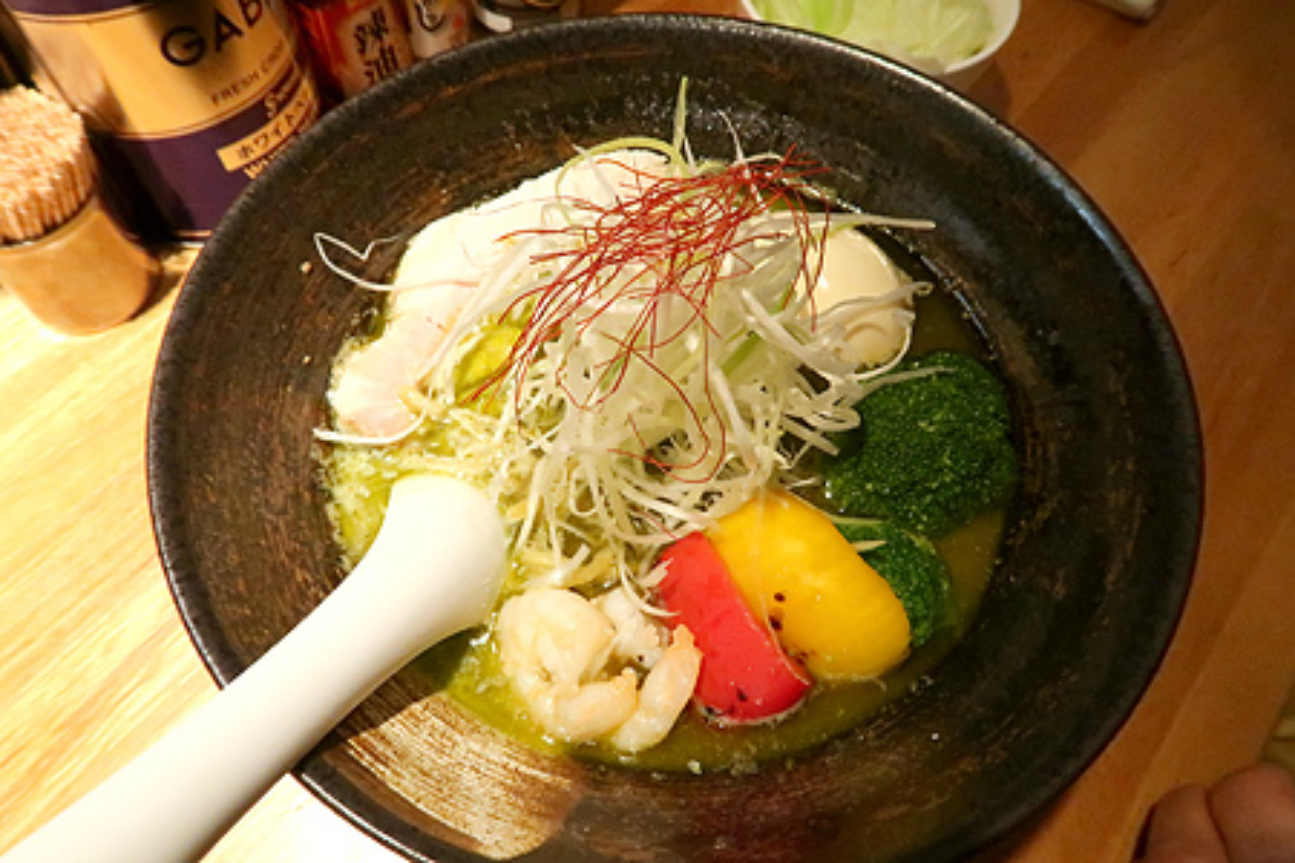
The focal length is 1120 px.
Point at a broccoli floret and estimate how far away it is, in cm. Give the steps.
Position in the image: (928, 447)
Edge pixels: (844, 513), (1002, 386)
Span in the image = √((1002 − 844)² + (513 − 386)²) = 203 px
Real span ≈ 4.2 cm
Depth = focal length × real span ÷ span in the image = 1120 × 4.2 ÷ 203 = 23.2 cm
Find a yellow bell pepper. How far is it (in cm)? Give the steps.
Position in the image: (812, 588)
Edge pixels: (738, 510), (890, 665)
Span in the image = √((890 − 738)² + (665 − 510)²) = 217 px
Real span ≈ 4.2 cm
Depth = focal length × real span ÷ span in the image = 1120 × 4.2 ÷ 217 = 21.7 cm
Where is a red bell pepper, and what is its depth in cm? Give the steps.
Position in the image: (729, 637)
Edge pixels: (674, 545), (772, 714)
Span in the image = √((772 − 674)² + (714 − 545)²) = 195 px
Real span ≈ 3.8 cm
Depth = focal length × real span ÷ span in the image = 1120 × 3.8 ÷ 195 = 21.8 cm
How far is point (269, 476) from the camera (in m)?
0.228
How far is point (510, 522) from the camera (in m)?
0.234
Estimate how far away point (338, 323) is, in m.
0.251
